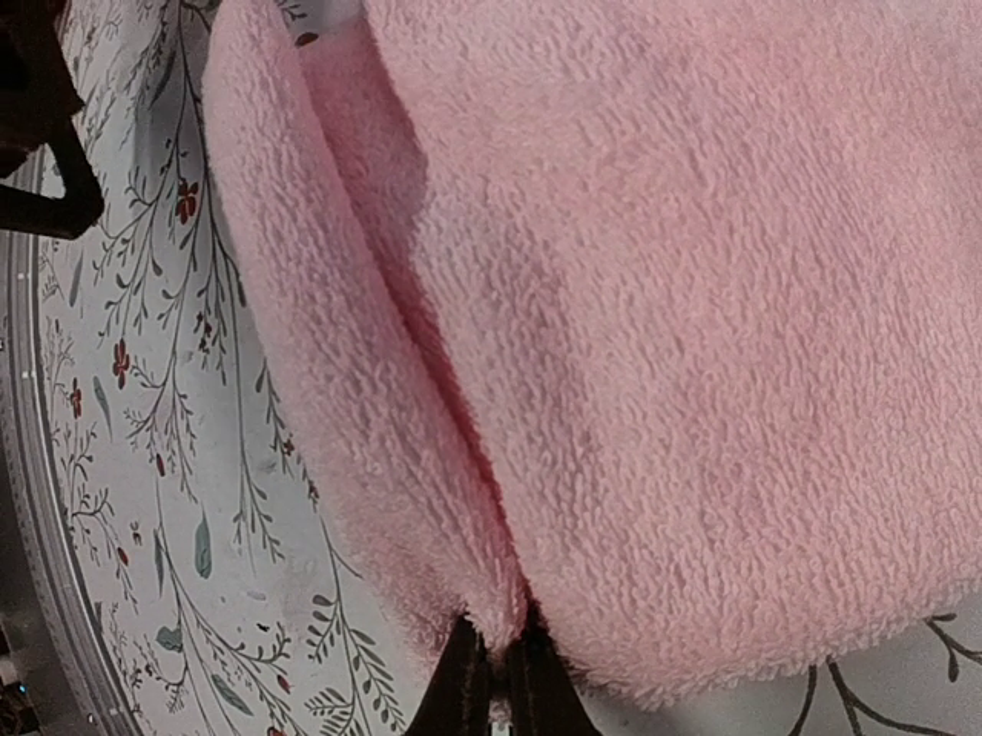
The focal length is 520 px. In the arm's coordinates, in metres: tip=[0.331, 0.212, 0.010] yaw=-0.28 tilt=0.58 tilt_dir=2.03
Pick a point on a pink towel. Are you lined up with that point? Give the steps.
Pink towel: pixel (611, 276)
Going straight down, the gripper lands at: (515, 615)
Gap right in the picture ≈ 0.021 m
Gap up in the picture ≈ 0.067 m
Picture right, in the arm's axes = (cos(yaw), sin(yaw)) = (cos(-0.28), sin(-0.28)) = (0.961, -0.276)
Picture up, in the arm's axes = (-sin(yaw), cos(yaw)) = (0.276, 0.961)
Move = gap right × picture right + gap up × picture up = 0.021 × (0.961, -0.276) + 0.067 × (0.276, 0.961) = (0.039, 0.059) m
Goal = tip + move = (0.331, 0.212) + (0.039, 0.059) = (0.370, 0.271) m
Distance to move = √(0.039² + 0.059²) = 0.071 m
Lined up (within 0.02 m)? 0.071 ≥ 0.02, so no
